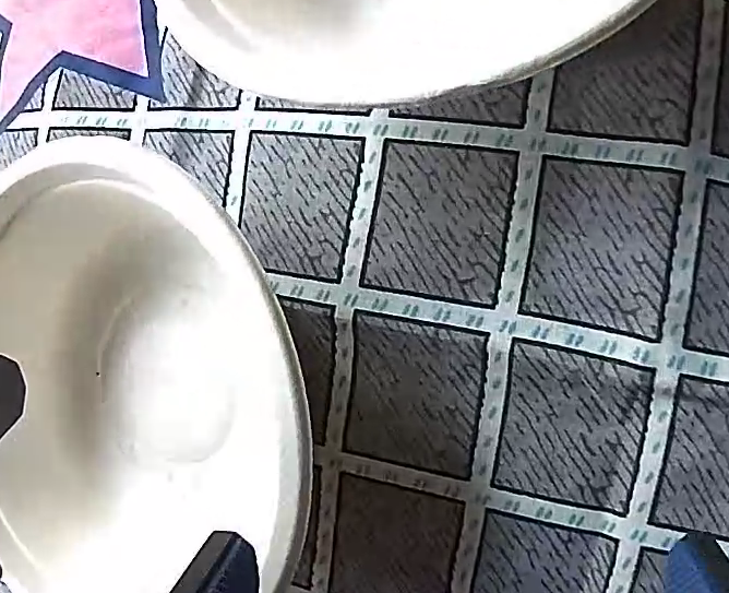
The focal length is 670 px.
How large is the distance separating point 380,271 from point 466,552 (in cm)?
8.2

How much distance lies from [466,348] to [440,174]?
4.7 centimetres

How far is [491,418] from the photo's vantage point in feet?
0.570

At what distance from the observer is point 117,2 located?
0.751 feet

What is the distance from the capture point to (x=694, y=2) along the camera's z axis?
0.145 meters

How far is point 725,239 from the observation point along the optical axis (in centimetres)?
14.5

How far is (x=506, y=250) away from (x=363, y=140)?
0.052 m

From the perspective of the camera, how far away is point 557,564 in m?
0.166

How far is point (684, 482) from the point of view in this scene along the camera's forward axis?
151mm

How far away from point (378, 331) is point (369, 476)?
4.2cm

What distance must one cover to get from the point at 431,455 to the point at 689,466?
70mm

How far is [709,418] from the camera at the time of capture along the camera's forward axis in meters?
0.148

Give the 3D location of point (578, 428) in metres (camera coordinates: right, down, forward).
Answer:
(0.055, 0.034, 0.164)

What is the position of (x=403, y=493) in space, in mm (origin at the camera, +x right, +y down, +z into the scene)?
(10, 56, 185)

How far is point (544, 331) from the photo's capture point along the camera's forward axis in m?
0.167

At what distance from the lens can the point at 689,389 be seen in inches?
5.91

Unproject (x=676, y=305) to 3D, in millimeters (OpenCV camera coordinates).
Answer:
(76, 1, 151)

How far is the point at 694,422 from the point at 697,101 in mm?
81
